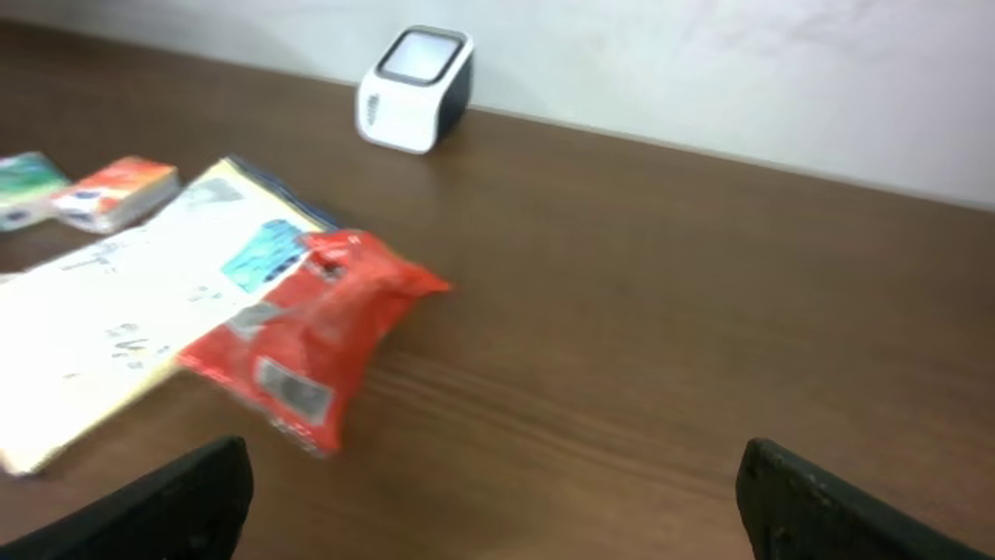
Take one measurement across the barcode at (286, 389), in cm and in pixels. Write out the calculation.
Real size ≈ 4.2 cm
Edge pixels: (257, 376), (327, 409)
Apparent size = √((327 − 257)² + (409 − 376)²) = 77 px
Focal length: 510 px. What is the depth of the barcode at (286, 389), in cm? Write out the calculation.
Distance from the camera = focal length × real size / apparent size = 510 × 4.2 / 77 = 27.8 cm
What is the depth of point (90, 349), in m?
0.28
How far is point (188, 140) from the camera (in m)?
0.51
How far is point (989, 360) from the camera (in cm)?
35.8
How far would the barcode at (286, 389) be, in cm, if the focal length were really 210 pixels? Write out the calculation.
Distance from the camera = focal length × real size / apparent size = 210 × 4.2 / 77 = 11.5 cm
